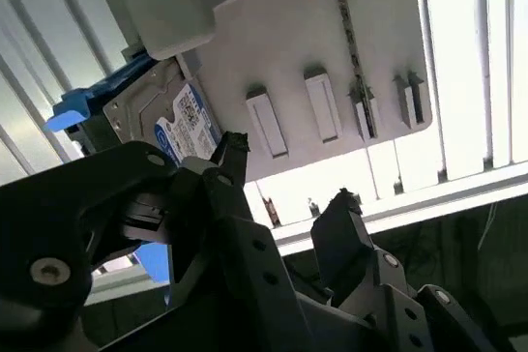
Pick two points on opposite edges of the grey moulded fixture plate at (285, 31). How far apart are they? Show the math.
Real size ≈ 16.9 cm
Edges: (202, 82), (423, 54)
Size in pixels = √((423 - 202)² + (82 - 54)²) = 223 px
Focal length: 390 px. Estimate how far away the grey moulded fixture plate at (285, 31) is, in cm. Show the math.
Distance = focal length · real size / size in pixels = 390 · 16.9 / 223 = 29.6 cm
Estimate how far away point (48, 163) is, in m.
0.349
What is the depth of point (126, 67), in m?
0.214
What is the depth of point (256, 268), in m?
0.080
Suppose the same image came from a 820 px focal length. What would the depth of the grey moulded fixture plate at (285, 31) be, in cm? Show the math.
Distance = focal length · real size / size in pixels = 820 · 16.9 / 223 = 62.1 cm
